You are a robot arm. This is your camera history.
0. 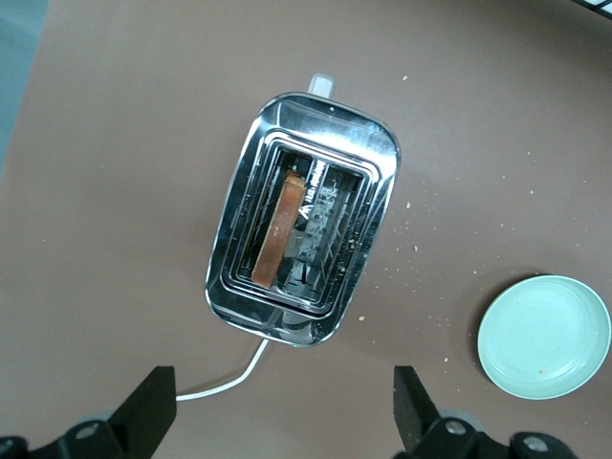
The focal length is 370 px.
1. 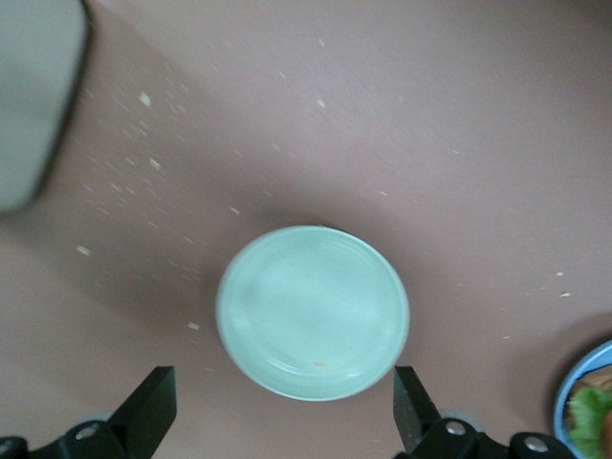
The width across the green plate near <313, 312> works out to 0.208 m.
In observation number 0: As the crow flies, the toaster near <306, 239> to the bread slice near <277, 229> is 0.073 m.
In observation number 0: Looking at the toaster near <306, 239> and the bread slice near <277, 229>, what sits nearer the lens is the bread slice.
